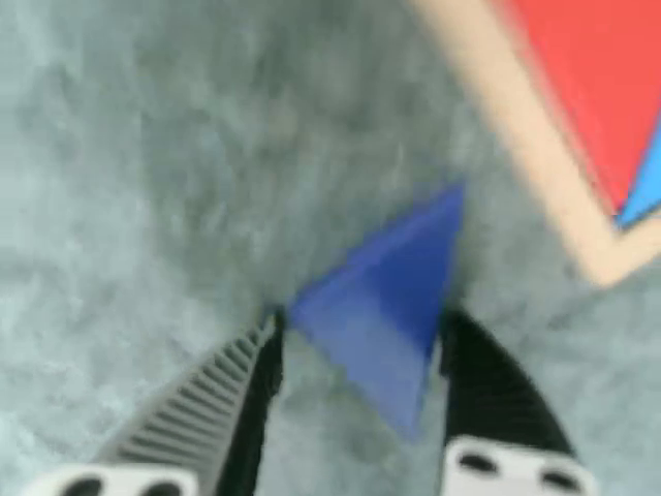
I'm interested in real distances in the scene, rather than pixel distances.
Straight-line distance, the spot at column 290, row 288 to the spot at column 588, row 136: 66 millimetres.
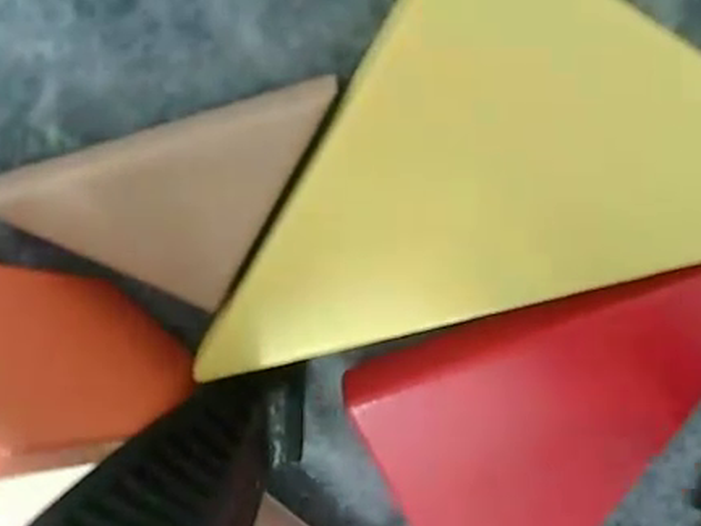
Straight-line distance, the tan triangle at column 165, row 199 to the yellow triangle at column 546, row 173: 49 millimetres.
